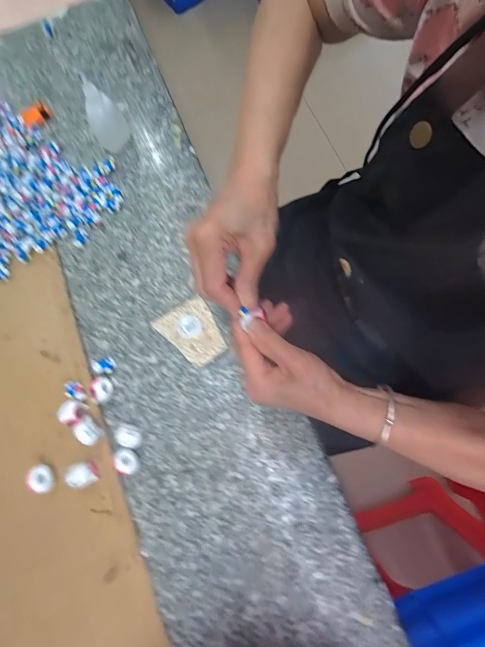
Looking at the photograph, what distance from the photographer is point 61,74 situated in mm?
482

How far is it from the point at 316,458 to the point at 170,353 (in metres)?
0.19

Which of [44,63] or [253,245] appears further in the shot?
[44,63]

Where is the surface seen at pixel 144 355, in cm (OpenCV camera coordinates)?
(-11.2, 3.6, 37.2)

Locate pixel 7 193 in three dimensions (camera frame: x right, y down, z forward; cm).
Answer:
(-28.5, -15.7, 39.7)

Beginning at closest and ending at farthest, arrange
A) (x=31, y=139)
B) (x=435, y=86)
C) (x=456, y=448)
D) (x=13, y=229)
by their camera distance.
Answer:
(x=435, y=86) → (x=456, y=448) → (x=13, y=229) → (x=31, y=139)

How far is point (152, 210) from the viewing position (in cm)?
41.6

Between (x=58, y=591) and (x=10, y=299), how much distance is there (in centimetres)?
31.5

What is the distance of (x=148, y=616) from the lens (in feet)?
1.02

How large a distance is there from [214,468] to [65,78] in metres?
0.58

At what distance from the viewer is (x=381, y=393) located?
31.1 cm

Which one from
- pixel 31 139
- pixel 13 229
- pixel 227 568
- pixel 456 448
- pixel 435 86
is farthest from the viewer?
pixel 31 139

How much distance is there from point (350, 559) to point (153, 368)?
273 mm

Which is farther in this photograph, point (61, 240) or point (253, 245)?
point (61, 240)

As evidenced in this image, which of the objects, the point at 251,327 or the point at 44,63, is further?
the point at 44,63

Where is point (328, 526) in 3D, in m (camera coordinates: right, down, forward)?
(0.084, 0.198, 0.319)

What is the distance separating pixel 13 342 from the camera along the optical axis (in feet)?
1.26

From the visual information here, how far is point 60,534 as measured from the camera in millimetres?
327

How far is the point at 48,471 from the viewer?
0.33 m

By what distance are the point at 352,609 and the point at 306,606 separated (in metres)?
0.04

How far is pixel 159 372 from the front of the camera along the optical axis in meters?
0.37

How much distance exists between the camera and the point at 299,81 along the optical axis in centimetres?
29.5

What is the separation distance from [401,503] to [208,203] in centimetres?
91.8
